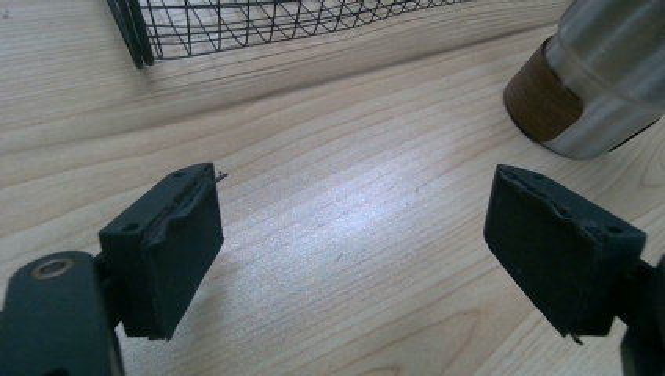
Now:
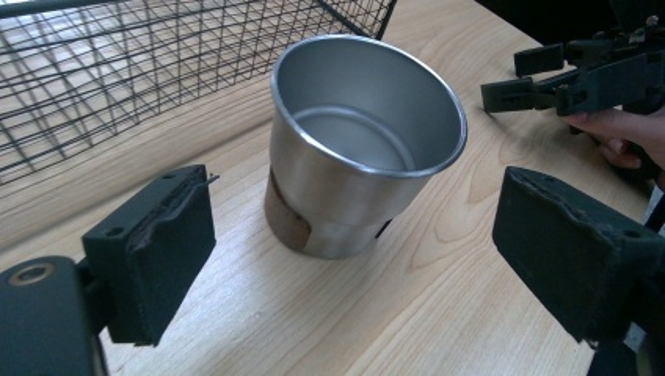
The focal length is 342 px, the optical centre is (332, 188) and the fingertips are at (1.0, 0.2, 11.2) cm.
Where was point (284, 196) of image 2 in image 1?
[559, 71]
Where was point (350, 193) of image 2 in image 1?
out of view
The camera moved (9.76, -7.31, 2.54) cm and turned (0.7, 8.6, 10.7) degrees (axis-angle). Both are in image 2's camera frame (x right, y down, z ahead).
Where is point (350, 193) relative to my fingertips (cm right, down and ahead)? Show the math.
Match in image 1: out of view, so can't triangulate
Depth ≈ 12.1 cm
Right of the camera = (x - centre x) × depth / focal length = (350 - 332) × 12.1 / 342 = 0.6 cm
Down from the camera = (y - centre y) × depth / focal length = (193 - 188) × 12.1 / 342 = 0.2 cm
Offset = (right, down, depth) - fingertips = (0.6, 0.2, 12.1) - (1.0, 0.2, 11.2) = (-0.4, 0.0, 0.9) cm
Is that point where the fingertips would close? maybe
